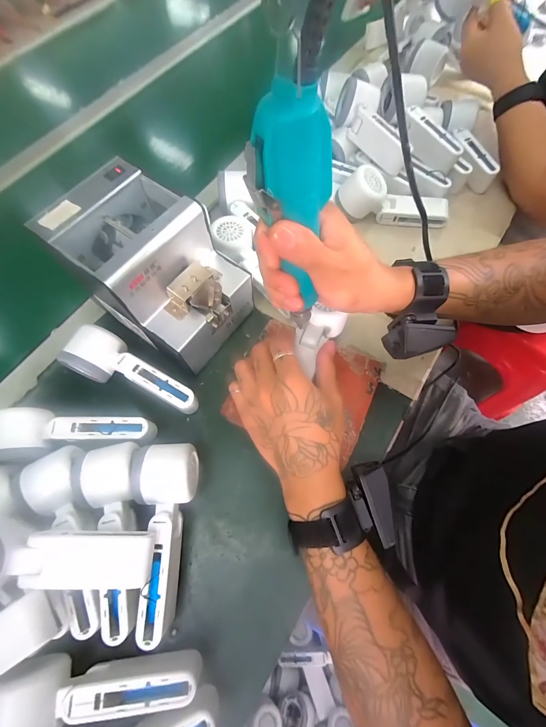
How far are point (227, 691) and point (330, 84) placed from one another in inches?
32.80

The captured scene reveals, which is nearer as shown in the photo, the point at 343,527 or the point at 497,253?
the point at 343,527

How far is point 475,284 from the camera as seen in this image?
0.28 metres

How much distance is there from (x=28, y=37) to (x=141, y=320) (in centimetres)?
97.4

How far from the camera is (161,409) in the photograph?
1.199 ft

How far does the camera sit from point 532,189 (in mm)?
436

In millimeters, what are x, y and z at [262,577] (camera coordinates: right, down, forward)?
(-11, 214, 301)

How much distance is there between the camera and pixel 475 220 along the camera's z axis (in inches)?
18.16

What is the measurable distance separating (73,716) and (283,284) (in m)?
0.37

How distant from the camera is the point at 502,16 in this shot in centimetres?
43.1

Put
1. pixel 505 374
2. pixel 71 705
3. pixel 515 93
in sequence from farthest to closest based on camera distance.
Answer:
pixel 505 374 > pixel 515 93 > pixel 71 705

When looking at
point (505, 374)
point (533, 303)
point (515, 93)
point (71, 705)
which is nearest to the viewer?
point (71, 705)

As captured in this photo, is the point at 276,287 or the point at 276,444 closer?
the point at 276,287

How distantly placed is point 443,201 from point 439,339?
0.28 metres

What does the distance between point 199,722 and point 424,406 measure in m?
0.45

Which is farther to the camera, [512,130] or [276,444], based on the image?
[512,130]

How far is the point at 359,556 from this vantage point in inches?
9.63

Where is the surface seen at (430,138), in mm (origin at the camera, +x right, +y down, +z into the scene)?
(220, -316, 425)

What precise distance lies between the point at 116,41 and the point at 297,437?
1346mm

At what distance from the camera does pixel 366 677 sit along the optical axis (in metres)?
0.22

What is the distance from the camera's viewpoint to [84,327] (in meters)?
0.34

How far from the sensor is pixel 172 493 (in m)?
0.30

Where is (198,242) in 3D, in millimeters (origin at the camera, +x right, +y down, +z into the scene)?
(-85, -137, 345)
